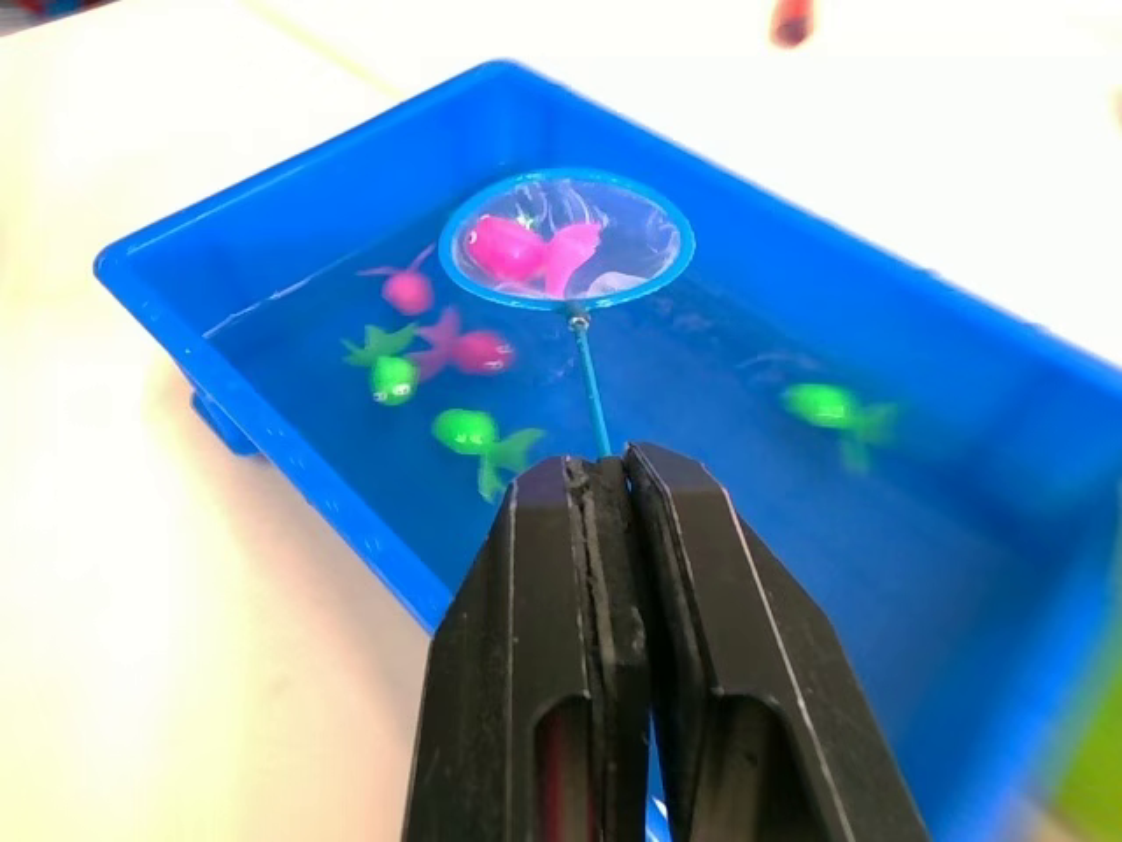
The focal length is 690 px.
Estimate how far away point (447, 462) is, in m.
0.239
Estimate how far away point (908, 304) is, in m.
0.230
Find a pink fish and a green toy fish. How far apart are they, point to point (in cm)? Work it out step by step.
Pink fish: pixel (407, 290), depth ≈ 28.5 cm
Green toy fish: pixel (831, 407), depth ≈ 24.9 cm
Offset in the image plane ≈ 16.9 cm
Depth offset = 28.5 - 24.9 = 3.6 cm
Total distance = √(offset in the image plane² + depth offset²) = √(16.9² + 3.6²) = 17.3 cm
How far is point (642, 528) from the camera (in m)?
0.075
